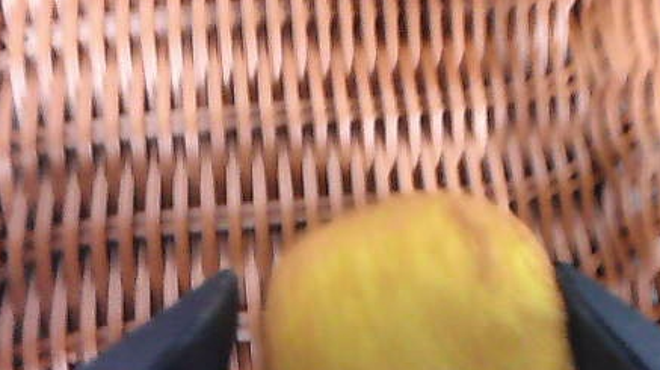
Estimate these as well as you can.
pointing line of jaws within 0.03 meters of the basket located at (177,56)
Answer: no
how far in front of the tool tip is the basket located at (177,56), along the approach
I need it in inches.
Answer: 1.6
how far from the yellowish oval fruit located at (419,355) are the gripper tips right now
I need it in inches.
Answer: 1.0
